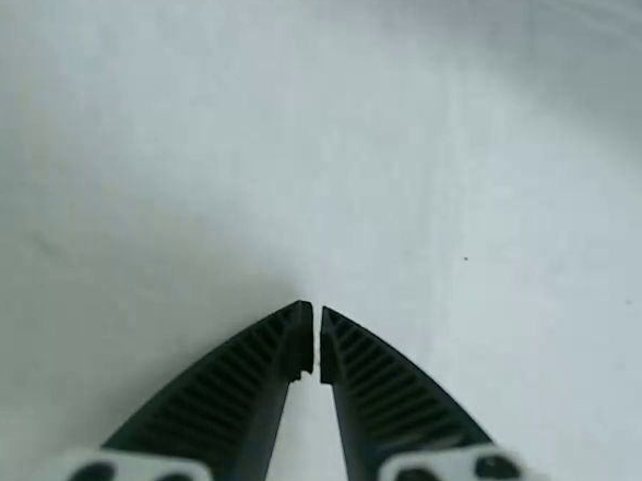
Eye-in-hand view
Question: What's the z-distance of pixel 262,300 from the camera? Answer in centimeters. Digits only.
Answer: 12.6

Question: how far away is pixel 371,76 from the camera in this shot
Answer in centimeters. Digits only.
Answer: 13.1

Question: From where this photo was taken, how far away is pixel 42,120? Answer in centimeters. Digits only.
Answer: 11.8

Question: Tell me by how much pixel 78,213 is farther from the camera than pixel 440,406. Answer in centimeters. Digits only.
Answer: 2.8

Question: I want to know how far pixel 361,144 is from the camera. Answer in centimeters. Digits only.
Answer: 13.1

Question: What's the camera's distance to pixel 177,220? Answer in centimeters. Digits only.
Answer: 12.3

